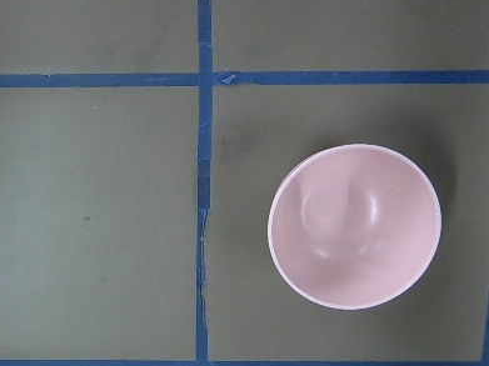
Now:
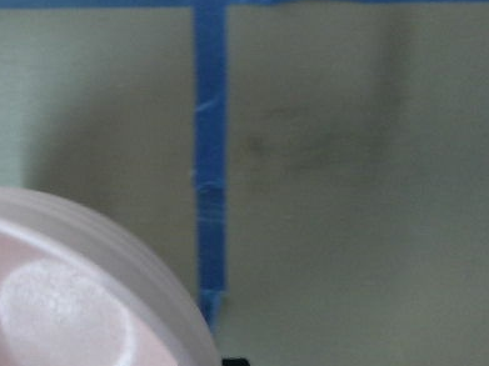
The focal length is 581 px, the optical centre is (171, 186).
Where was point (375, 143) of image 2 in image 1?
[270, 138]
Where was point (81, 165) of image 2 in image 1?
[149, 152]
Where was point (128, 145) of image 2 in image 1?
[170, 142]
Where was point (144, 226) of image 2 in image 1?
[176, 179]
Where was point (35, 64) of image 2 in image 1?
[132, 108]
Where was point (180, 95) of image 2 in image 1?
[193, 120]
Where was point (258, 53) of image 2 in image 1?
[224, 103]
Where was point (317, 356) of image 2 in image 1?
[251, 237]
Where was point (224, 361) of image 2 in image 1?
on the gripper
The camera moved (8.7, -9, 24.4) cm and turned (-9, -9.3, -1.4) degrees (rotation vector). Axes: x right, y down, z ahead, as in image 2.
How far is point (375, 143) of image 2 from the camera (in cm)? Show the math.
In image 1: (270, 138)
Lens distortion: small
Without the rotation = (270, 138) rotated by (9, 9.3, 1.4) degrees = (377, 44)
Parallax in y = 44 - 143 = -99 px
Pixels from centre = 44 - 186 = -142 px
Depth = (focal length * move down - pixels from centre * move ahead) / parallax = (581 * (-9) - (-142) * 24.4) / (-99) = (-5229 - (-3464.8)) / (-99) = -1764.2 / (-99) = 17.8 cm
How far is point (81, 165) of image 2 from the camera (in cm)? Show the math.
In image 1: (149, 152)
Lens distortion: small
Without the rotation = (149, 152) rotated by (9, 9.3, 1.4) degrees = (246, 59)
Parallax in x = 246 - 81 = 165 px
Pixels from centre = 246 - 171 = 75 px
Depth = (focal length * move right - pixels from centre * move ahead) / parallax = (581 * 8.7 - 75 * 24.4) / 165 = (5054.7 - 1830) / 165 = 3224.7 / 165 = 19.5 cm
